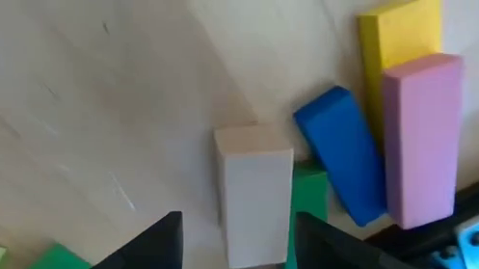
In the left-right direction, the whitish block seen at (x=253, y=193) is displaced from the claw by 8 mm right.
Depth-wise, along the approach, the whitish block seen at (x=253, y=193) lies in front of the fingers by 29 mm.
